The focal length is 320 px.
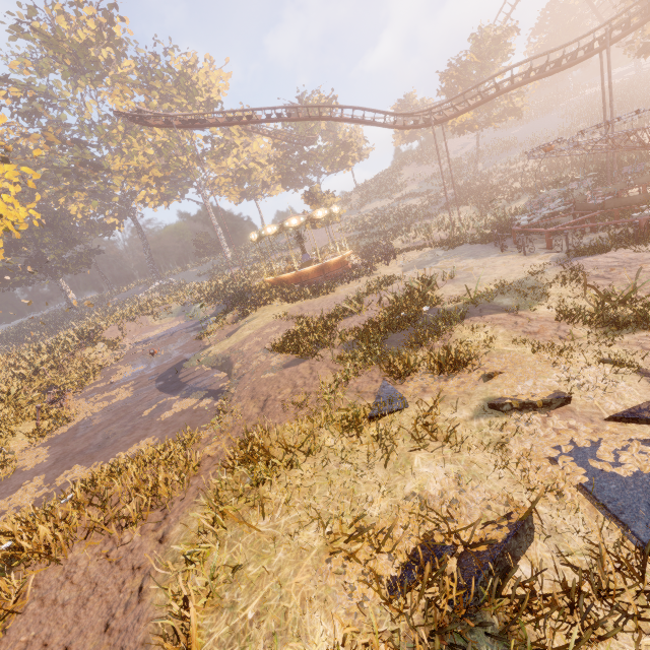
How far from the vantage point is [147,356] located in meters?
21.0

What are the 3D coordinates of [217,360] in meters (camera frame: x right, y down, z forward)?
(-4.81, 1.57, 14.59)

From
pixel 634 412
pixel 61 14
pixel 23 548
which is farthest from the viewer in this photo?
pixel 61 14

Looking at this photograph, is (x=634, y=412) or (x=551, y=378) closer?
(x=634, y=412)

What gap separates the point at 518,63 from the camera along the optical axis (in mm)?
20797

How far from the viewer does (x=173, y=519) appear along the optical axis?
5402mm

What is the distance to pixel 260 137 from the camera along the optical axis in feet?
194

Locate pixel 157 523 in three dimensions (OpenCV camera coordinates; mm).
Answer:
(-2827, 3360, 5500)

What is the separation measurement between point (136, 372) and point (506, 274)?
18.7 m

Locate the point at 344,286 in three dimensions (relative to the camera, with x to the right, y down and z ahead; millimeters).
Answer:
(1221, -2347, 20031)

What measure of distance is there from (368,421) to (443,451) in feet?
4.29

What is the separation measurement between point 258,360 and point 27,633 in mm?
8167

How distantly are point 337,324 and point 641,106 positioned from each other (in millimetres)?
58548

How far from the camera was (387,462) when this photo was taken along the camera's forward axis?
15.6ft

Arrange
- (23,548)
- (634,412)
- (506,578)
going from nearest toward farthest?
(506,578), (634,412), (23,548)

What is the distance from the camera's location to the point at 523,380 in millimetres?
5789

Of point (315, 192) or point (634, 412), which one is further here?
point (315, 192)

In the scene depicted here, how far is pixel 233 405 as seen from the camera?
9266 mm

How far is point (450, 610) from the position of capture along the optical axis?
299 centimetres

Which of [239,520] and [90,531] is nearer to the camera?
[239,520]

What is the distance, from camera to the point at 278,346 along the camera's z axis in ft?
38.1

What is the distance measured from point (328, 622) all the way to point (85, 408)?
15.6 meters

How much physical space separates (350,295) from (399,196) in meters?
45.8
